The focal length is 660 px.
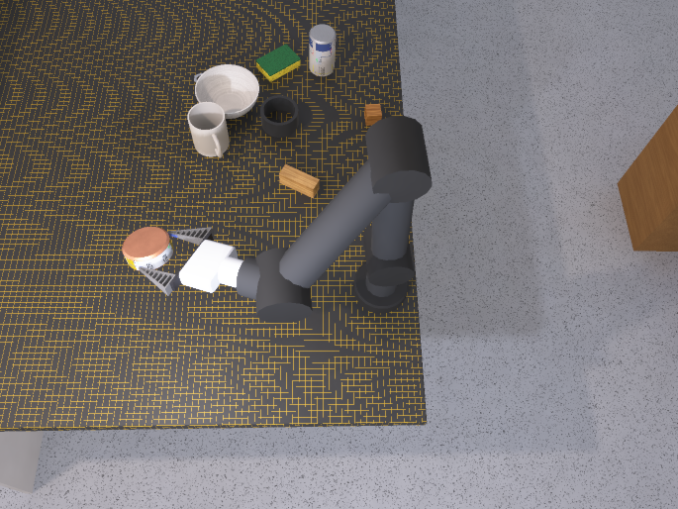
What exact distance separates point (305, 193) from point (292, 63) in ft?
1.247

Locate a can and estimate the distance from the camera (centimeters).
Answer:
(322,50), 161.7 centimeters

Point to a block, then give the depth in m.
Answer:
(372, 114), 1.612 m

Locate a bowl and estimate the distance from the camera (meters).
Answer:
(229, 89), 1.666 meters

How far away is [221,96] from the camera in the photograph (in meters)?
1.658

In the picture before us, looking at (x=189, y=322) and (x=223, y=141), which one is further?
(x=223, y=141)

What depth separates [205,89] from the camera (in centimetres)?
163.6

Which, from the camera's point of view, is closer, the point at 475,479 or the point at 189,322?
the point at 189,322

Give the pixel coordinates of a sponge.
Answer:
(278,62)

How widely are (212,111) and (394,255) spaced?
24.43 inches

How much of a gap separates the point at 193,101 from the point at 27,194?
44.5cm

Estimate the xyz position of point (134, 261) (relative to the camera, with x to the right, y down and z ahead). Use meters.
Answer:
(-0.358, 0.013, 1.161)

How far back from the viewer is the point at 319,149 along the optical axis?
1.604 metres

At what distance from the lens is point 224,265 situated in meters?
1.116

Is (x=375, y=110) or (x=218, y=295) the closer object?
(x=218, y=295)

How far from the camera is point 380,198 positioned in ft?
3.269

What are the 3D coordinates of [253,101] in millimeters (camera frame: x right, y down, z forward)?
(-205, -367, 1586)

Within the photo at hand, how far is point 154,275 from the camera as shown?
3.751 ft

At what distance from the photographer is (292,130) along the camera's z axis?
1.609m

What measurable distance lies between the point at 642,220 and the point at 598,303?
14.13 inches

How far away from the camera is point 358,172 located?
3.306ft
